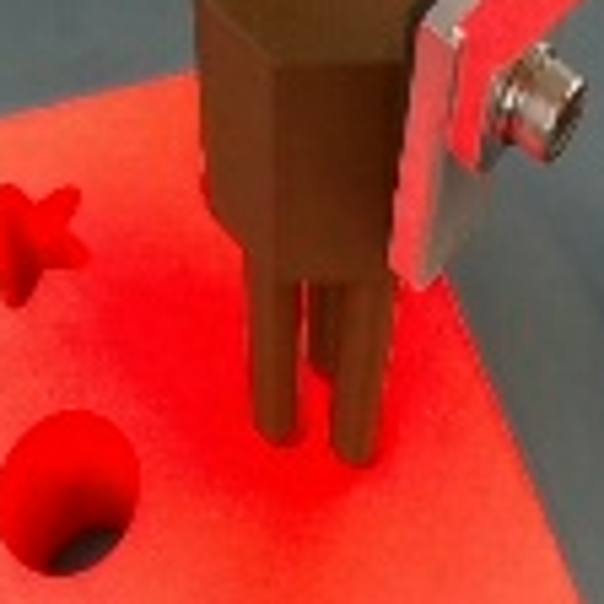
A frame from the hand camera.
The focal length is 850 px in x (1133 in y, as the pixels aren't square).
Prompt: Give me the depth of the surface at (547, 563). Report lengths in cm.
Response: The z-distance from the camera to the surface at (547, 563) is 20.6 cm.

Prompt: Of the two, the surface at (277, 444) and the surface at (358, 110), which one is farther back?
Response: From the camera's viewpoint, the farther of the surface at (277, 444) and the surface at (358, 110) is the surface at (277, 444).

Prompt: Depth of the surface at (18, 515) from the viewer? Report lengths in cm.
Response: The distance from the camera to the surface at (18, 515) is 22.1 cm.

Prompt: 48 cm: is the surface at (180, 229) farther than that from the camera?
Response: No

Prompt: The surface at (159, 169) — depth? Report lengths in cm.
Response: From the viewpoint of this photo, the surface at (159, 169) is 26.2 cm away.

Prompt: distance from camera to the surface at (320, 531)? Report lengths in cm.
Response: From where the picture was taken, the surface at (320, 531) is about 20.7 cm away.

